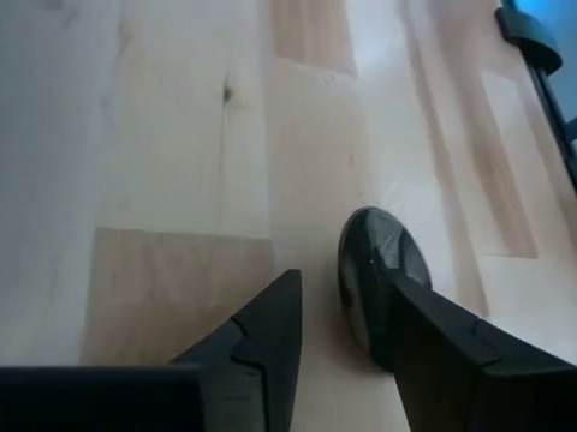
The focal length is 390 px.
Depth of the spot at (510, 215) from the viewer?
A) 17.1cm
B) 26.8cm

A

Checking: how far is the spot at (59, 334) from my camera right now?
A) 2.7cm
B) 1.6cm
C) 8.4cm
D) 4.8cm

C

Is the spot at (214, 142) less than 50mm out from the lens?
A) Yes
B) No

B

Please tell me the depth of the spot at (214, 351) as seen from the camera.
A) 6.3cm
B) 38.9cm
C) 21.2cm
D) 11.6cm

A

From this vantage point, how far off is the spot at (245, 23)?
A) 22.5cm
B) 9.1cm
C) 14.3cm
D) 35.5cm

C

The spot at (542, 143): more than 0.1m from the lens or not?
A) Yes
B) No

A

